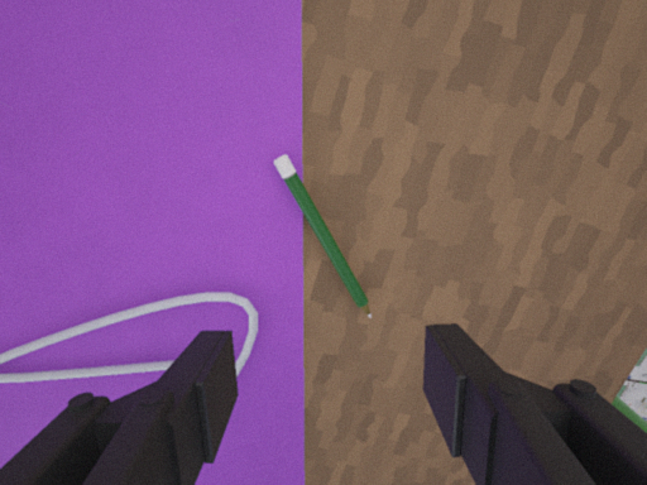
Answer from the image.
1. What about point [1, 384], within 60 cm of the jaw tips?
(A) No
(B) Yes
B
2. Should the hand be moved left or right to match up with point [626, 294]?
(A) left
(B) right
B
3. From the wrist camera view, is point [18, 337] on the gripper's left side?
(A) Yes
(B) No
A
